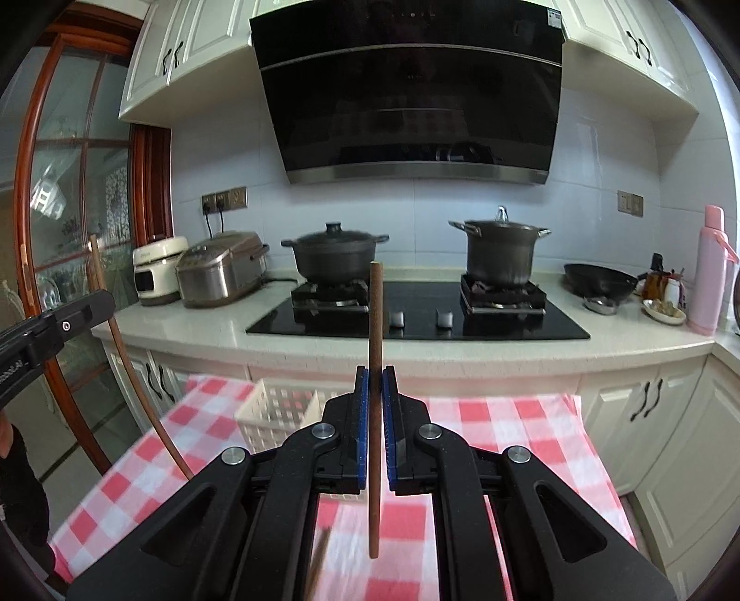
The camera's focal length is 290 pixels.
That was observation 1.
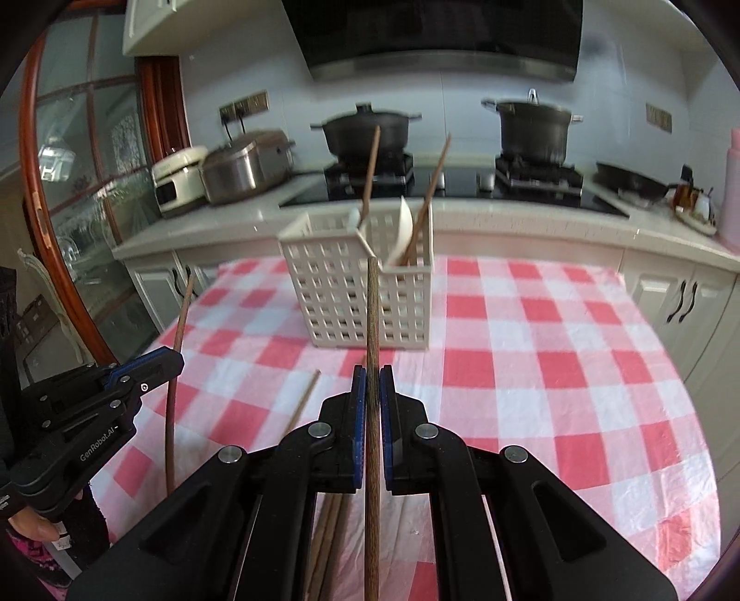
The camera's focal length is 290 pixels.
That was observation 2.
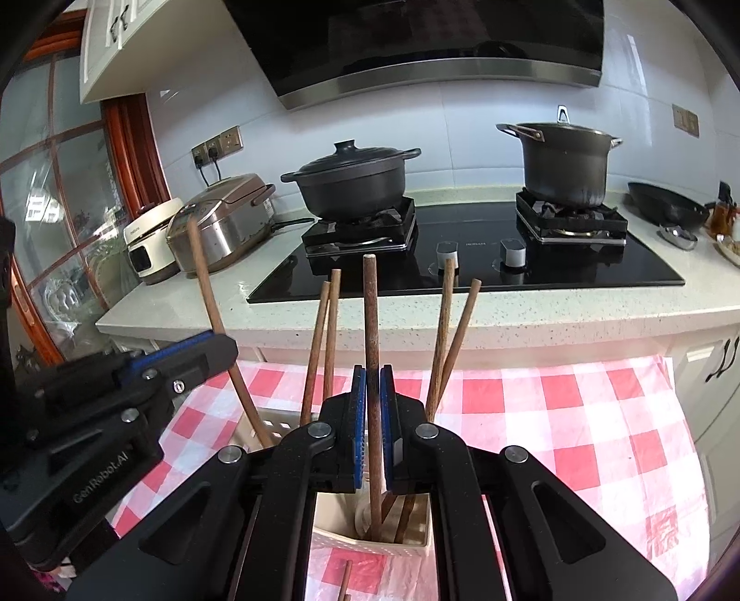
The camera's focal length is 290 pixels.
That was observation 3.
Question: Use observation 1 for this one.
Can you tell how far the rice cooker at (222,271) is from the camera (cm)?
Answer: 79.3 cm

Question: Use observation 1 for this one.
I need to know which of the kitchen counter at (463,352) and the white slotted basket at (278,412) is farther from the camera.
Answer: the kitchen counter

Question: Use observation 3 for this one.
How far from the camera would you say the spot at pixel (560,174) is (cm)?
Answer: 39.6 cm

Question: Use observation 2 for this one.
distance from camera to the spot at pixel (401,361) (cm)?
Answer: 31.4 cm

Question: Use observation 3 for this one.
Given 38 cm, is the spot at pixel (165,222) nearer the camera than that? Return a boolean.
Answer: false

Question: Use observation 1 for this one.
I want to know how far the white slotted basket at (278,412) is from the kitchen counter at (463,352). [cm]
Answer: 34.0 cm

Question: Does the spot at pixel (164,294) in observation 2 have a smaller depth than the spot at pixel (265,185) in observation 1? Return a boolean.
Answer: true

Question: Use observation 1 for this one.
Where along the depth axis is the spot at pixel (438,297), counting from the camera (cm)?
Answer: 81.2 cm

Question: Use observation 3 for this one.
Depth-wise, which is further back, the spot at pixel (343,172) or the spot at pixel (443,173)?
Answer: the spot at pixel (443,173)

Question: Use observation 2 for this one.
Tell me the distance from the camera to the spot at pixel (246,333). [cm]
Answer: 38.8 cm

